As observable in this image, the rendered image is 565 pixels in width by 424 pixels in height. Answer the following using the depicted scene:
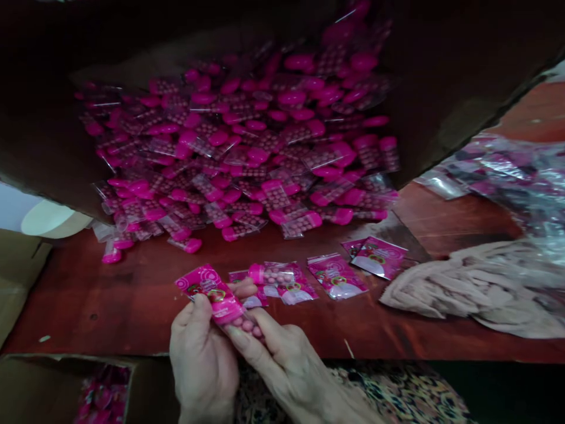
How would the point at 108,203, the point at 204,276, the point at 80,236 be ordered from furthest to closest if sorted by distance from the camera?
the point at 80,236 > the point at 108,203 > the point at 204,276

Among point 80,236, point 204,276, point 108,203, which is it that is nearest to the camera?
point 204,276

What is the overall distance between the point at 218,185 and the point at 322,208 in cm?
20.2

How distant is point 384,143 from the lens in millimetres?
336

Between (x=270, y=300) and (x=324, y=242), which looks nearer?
(x=270, y=300)

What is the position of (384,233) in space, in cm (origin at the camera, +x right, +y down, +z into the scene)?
(16.0, 4.8, 37.6)

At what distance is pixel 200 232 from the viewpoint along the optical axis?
34.7cm

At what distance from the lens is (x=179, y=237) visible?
0.320m

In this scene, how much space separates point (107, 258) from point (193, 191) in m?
0.268

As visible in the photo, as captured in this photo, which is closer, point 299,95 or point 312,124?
point 299,95

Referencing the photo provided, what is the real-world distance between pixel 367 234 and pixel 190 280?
30.5cm

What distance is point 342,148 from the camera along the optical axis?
1.083ft

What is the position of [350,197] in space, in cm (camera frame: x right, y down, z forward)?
(10.8, -3.4, 36.5)

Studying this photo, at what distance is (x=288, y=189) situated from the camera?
0.365 meters

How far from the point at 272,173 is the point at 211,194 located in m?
0.135

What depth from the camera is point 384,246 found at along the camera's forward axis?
1.155 ft

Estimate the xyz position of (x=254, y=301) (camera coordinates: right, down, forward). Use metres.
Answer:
(-0.042, 0.180, 0.285)

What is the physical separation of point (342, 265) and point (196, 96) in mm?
433

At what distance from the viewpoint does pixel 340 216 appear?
0.360 meters

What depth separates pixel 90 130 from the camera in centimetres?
26.3

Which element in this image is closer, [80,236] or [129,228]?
[129,228]

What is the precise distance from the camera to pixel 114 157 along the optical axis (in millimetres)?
285

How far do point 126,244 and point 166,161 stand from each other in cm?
24.8
